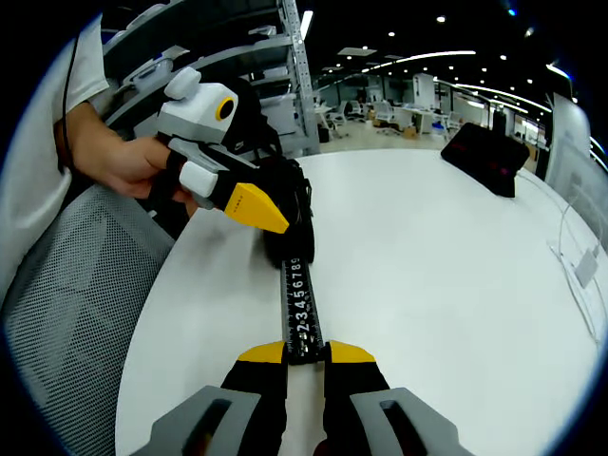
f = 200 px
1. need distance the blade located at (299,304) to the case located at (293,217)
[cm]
About 7.2 centimetres.
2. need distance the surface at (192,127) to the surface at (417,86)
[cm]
About 602.7 centimetres.
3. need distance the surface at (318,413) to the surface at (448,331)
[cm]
About 10.9 centimetres.
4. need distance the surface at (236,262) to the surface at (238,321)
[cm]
About 7.3 centimetres.
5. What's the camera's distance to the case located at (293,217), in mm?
About 168 millimetres.
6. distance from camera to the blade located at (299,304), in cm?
About 13.6 centimetres.
